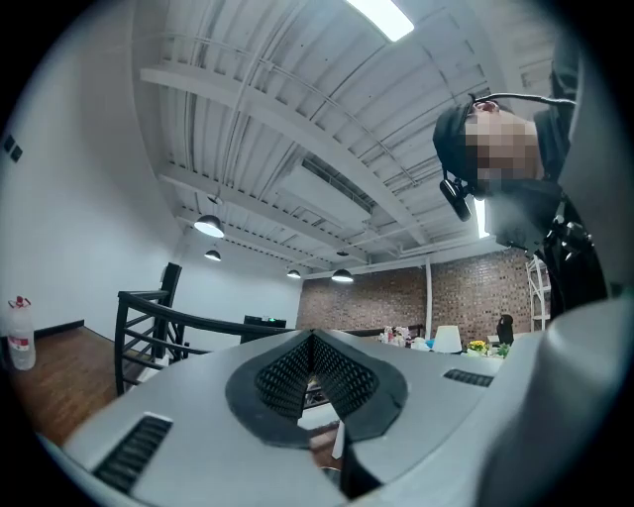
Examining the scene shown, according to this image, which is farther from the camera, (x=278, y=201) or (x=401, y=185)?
(x=278, y=201)

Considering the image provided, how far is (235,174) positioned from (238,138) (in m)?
0.778

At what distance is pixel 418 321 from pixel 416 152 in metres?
3.656

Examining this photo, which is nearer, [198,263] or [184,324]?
[184,324]

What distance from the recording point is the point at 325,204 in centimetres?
231.2

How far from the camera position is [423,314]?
311.3cm

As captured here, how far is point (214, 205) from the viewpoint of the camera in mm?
3202

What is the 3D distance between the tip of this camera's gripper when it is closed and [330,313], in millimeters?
5937

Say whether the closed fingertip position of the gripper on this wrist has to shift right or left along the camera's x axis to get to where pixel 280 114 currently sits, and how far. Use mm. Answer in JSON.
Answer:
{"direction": "left", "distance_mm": 346}

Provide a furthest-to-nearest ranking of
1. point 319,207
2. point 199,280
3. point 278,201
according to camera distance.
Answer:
point 199,280, point 278,201, point 319,207

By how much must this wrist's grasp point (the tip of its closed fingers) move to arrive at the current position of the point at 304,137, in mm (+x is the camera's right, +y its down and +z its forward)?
(-126, -1230, 1204)

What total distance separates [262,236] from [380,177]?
382.2 cm

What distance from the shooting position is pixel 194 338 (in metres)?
3.819

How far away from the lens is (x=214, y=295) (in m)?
4.619

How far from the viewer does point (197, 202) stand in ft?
10.214

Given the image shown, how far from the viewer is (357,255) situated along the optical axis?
465.0cm

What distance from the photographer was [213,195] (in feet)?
6.503

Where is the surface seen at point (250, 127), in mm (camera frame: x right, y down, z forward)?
(-826, -1564, 1466)

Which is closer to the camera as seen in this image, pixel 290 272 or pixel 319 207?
pixel 319 207

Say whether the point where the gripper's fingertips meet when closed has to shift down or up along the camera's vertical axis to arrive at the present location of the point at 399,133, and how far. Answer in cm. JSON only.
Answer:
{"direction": "up", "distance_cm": 142.6}

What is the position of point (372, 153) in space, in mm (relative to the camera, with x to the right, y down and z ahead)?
(743, -1284, 1691)

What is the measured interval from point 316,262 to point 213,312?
433.0cm

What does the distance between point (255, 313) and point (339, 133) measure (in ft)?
20.222

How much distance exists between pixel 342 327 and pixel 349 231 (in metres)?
3.386

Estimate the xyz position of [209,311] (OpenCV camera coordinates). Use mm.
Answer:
(-3720, 2089, 4387)

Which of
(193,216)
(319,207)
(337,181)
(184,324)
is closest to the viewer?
(184,324)

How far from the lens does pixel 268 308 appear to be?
231.13 inches
